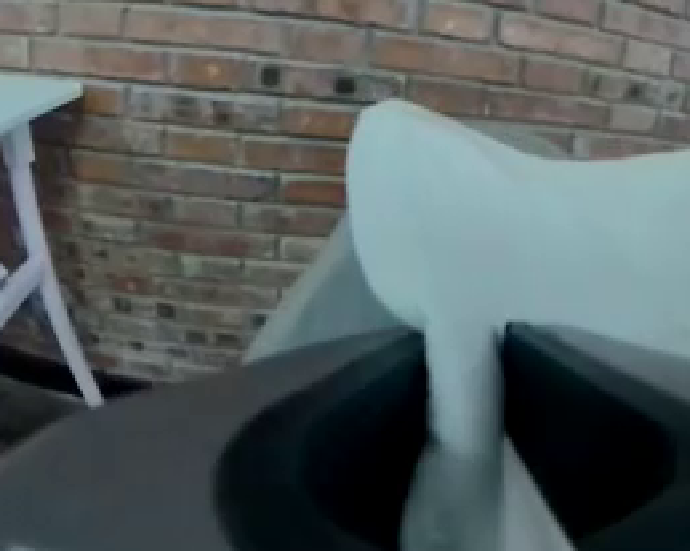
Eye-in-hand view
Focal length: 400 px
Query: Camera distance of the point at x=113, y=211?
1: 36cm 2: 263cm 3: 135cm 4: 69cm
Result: 4: 69cm
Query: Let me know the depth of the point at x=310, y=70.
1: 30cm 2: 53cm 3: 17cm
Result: 2: 53cm
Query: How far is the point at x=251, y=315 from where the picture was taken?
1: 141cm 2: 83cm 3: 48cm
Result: 2: 83cm
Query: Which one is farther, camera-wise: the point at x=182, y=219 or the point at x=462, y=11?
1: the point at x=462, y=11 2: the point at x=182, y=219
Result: 2: the point at x=182, y=219
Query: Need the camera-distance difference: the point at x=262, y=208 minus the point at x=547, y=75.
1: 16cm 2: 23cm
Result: 1: 16cm
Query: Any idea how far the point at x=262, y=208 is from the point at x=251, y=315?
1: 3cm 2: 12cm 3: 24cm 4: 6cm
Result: 3: 24cm
